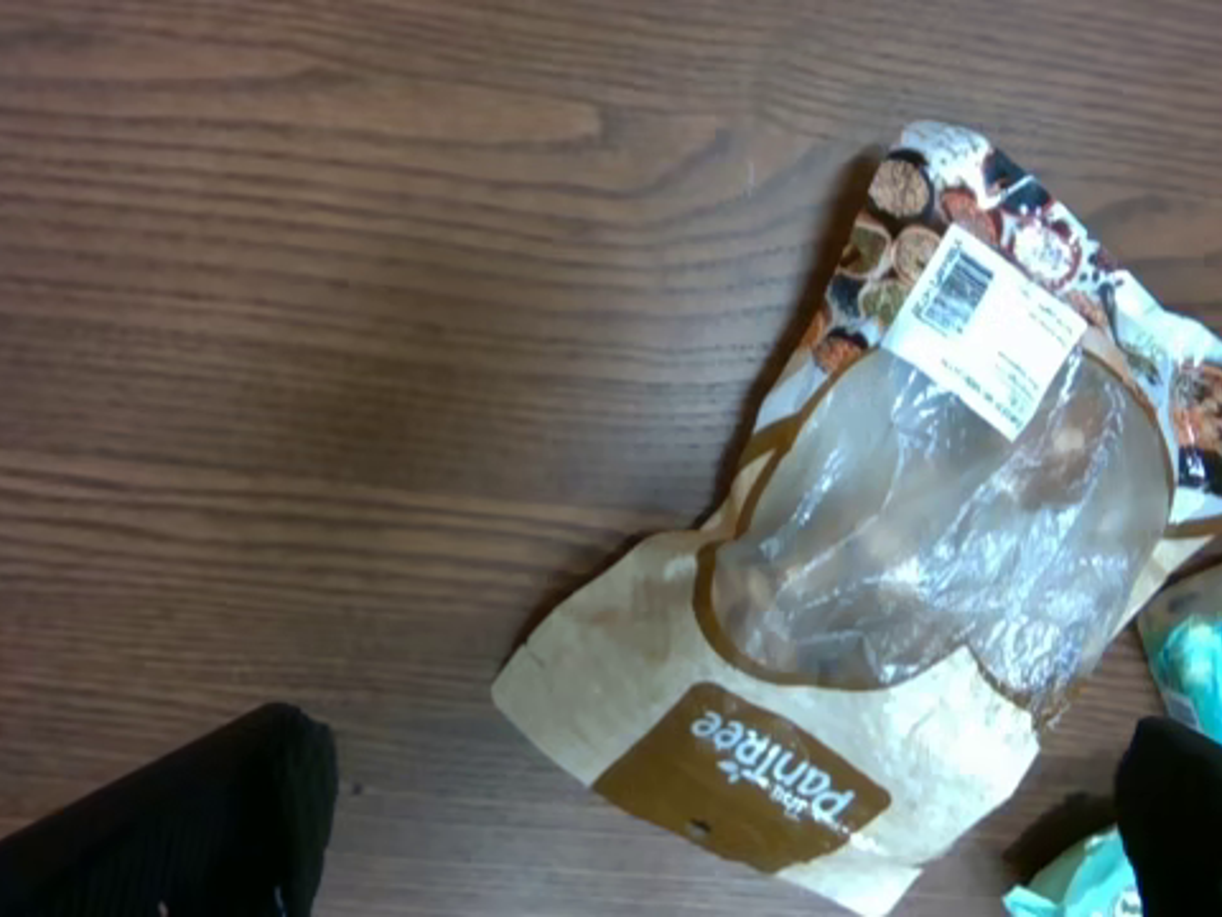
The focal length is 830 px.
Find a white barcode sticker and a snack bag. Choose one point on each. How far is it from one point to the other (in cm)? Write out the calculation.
White barcode sticker: at (983, 332), depth ≈ 22.1 cm
Snack bag: at (798, 683), depth ≈ 22.4 cm
Difference across the image ≈ 10.7 cm
Depth difference = 22.4 - 22.1 = 0.3 cm
Straight-line distance = sqrt(difference across the image^2 + depth difference^2) = sqrt(10.7^2 + 0.3^2) = 10.7 cm
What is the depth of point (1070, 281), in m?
0.229
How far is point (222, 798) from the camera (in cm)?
7.9
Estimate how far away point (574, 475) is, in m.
0.259
